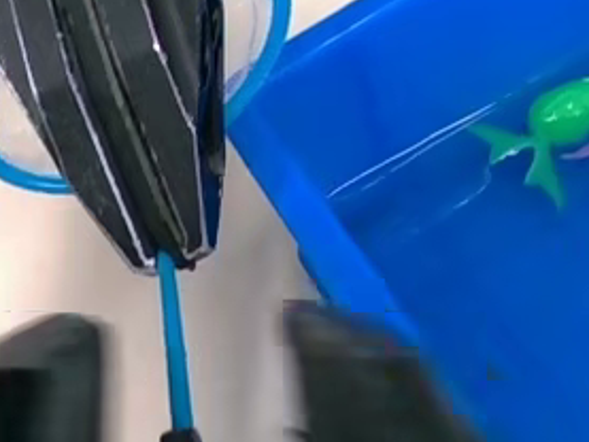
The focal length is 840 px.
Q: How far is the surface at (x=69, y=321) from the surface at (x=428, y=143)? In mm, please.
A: 194 mm
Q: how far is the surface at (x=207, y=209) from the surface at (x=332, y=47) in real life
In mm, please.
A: 115 mm
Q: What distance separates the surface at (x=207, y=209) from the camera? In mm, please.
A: 125 mm
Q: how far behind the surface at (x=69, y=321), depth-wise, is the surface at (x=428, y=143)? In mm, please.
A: 180 mm
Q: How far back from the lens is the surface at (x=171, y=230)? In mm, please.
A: 123 mm
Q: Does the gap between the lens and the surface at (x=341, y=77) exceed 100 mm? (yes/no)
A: yes
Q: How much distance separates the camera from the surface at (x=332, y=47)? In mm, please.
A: 228 mm
